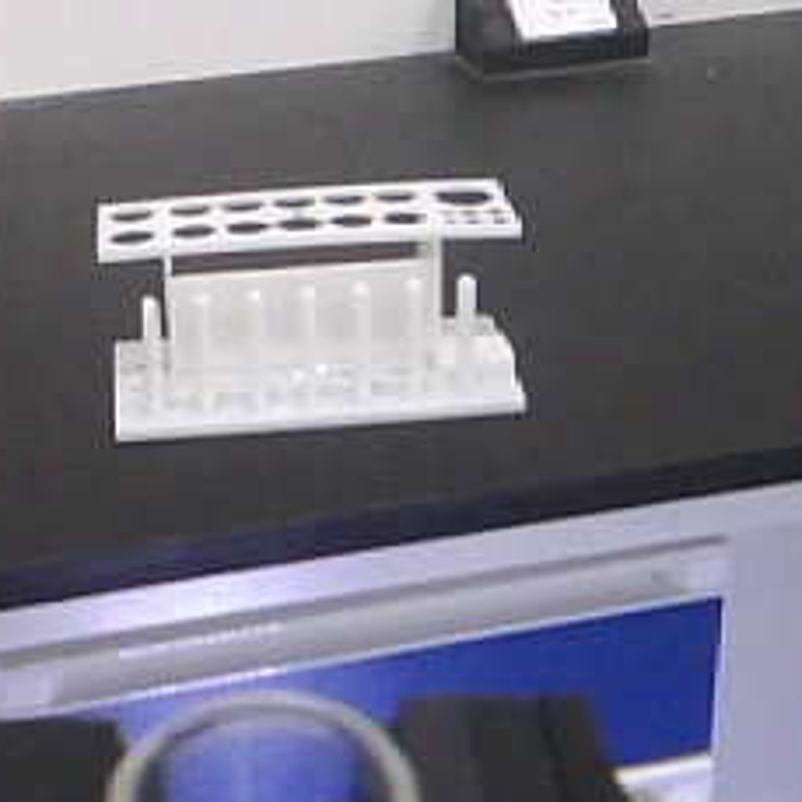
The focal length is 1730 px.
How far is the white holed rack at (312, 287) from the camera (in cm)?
93.4
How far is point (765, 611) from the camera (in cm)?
138.4
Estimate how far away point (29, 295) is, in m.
1.063
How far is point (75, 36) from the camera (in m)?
1.421
